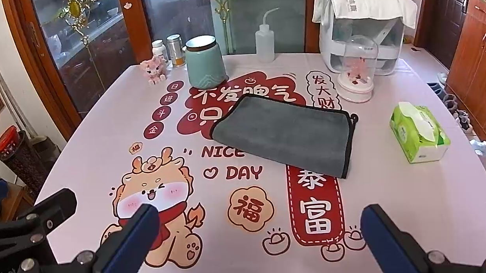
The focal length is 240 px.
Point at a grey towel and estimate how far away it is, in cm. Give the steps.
Location: (312, 139)
Opposite edges: (220, 119), (351, 146)
Apparent span = sqrt((351 - 220)^2 + (146 - 119)^2) = 134 px
Real span: about 29.9 cm
Distance from the camera = focal length * real span / apparent span = 240 * 29.9 / 134 = 53.6 cm
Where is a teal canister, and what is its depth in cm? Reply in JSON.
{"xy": [203, 56], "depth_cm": 61.9}
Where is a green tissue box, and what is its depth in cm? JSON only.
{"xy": [421, 137], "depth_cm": 42.4}
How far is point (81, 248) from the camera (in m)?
0.340
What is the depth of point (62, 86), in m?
0.998
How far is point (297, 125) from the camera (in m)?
0.547
